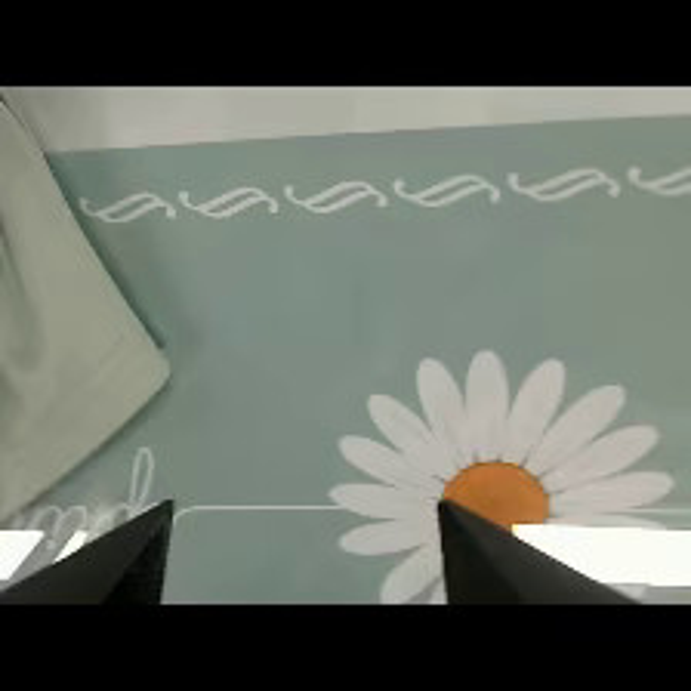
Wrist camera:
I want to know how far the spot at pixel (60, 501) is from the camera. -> 29.1 cm
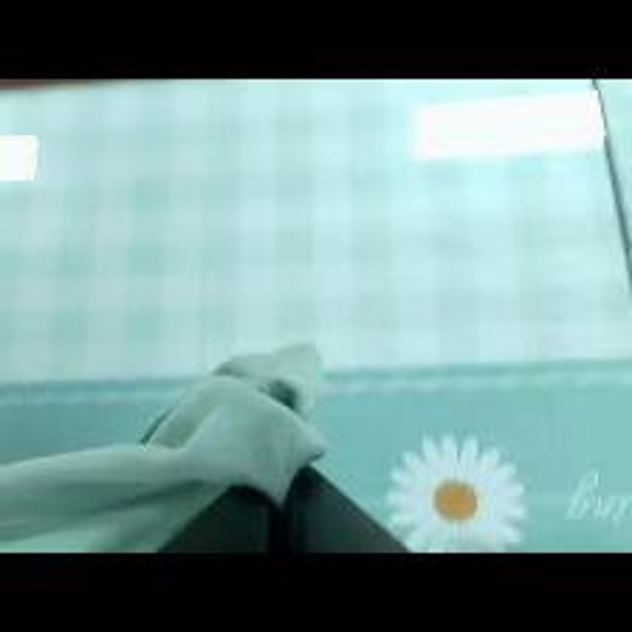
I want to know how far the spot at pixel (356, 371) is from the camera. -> 60.7 cm
